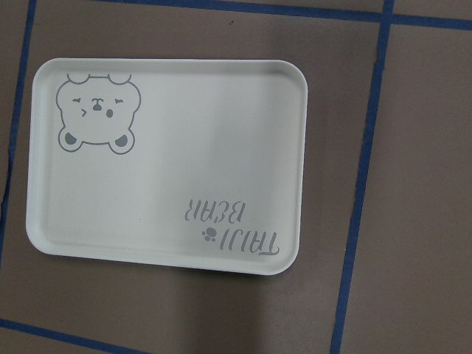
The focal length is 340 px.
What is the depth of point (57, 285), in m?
0.40
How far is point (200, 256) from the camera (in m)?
0.37
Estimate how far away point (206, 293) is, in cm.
37.2
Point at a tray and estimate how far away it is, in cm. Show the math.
Pixel: (169, 162)
Edges: (29, 154), (303, 169)
Span in pixels = sqrt((303 - 29)^2 + (169 - 154)^2) = 274 px
Actual span: about 31.1 cm
Distance = focal length * actual span / span in pixels = 340 * 31.1 / 274 = 38.6 cm
